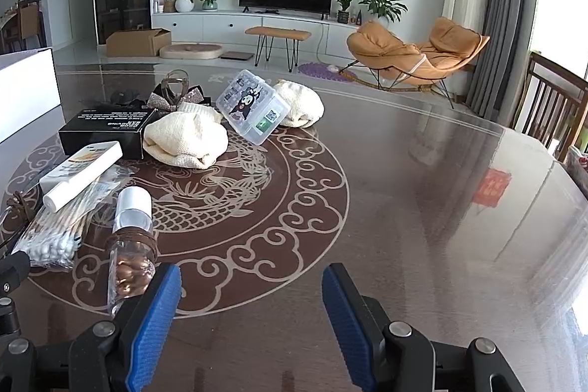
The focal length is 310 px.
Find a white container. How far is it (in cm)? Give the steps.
Position in the image: (250, 103)
Edge pixels: (233, 128), (269, 85)
Span in pixels = √((269 - 233)² + (128 - 85)²) = 56 px
Physical span ≈ 5.9 cm
Distance = focal length · physical span / span in pixels = 310 · 5.9 / 56 = 32.7 cm
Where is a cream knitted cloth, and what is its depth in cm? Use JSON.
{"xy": [189, 137], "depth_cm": 27.0}
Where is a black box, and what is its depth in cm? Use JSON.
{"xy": [103, 123], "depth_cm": 29.3}
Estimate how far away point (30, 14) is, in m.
2.895
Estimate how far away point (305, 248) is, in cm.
21.8
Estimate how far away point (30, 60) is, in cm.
34.3
